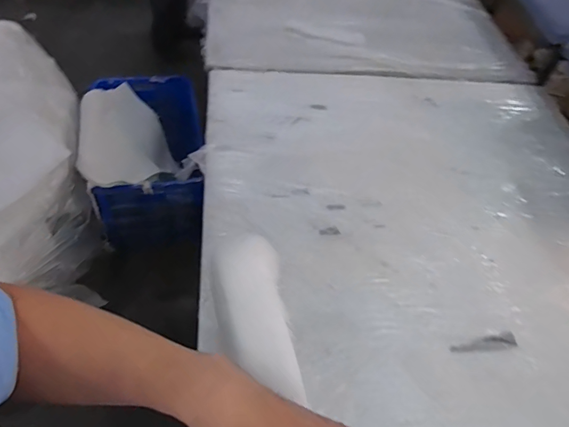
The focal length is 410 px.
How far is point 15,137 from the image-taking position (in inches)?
52.25

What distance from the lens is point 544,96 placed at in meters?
1.65

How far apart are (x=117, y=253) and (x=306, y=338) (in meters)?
1.04

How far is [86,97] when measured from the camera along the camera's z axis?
1575mm

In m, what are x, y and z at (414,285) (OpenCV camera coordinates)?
(0.308, 0.174, 1.040)

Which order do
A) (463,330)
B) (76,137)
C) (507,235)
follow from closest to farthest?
1. (463,330)
2. (507,235)
3. (76,137)

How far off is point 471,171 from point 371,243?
0.42m

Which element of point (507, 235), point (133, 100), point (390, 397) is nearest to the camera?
point (390, 397)

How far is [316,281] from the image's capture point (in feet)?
3.29

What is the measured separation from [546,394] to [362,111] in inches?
34.21

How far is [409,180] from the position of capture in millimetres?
1219

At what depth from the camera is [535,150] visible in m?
1.39

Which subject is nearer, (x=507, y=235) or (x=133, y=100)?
(x=507, y=235)

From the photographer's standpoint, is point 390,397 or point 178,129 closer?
point 390,397

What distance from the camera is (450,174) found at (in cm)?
126.1

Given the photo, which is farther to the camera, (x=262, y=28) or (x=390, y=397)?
(x=262, y=28)

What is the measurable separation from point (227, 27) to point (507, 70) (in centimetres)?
106.4

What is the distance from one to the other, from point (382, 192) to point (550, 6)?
5.888 ft

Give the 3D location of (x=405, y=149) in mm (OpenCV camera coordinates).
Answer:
(353, -191, 1278)

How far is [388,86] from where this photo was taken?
1.47 m

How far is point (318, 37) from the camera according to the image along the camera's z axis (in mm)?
1626

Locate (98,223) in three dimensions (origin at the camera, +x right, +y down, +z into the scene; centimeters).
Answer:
(-68.1, 3.5, 143.1)

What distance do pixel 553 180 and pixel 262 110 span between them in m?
0.90
